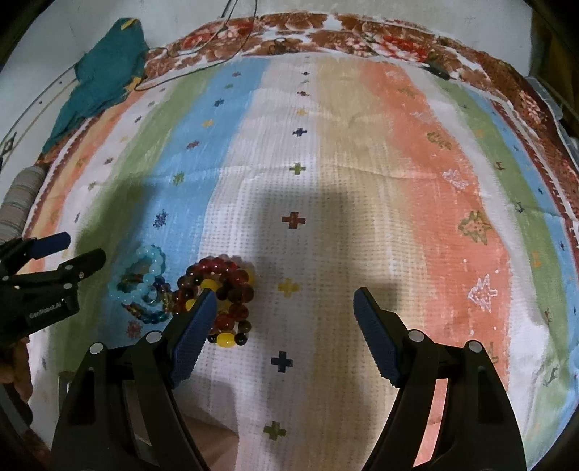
From the lens, the surface at (415, 230) is about 18 cm away.
From the lens, the surface at (395, 92) is about 30 cm away.
From the lens, the surface at (263, 372) is about 14 cm away.
From the lens, the surface at (189, 126) is about 29 cm away.
From the lens, the surface at (432, 120) is about 26 cm away.
From the lens, the surface at (321, 186) is about 21 cm away.
